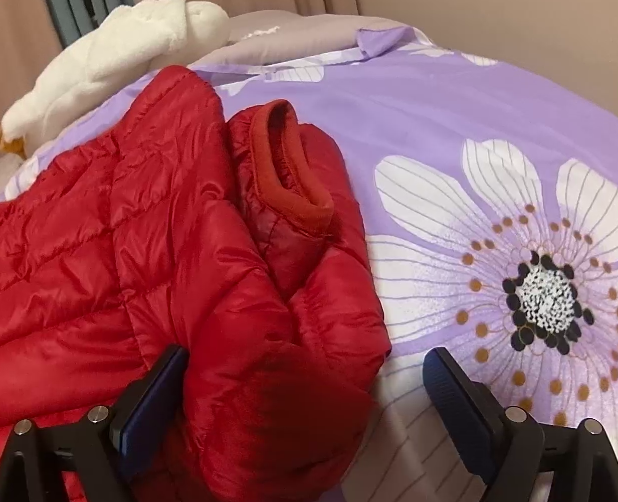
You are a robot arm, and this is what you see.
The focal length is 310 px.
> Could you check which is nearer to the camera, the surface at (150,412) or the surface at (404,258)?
The surface at (150,412) is closest.
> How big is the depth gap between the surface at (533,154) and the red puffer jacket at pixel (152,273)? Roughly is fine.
By about 5 centimetres.
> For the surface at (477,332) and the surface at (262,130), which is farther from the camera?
The surface at (262,130), it's more distant.
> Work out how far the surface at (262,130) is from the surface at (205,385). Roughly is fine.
Around 10 centimetres.
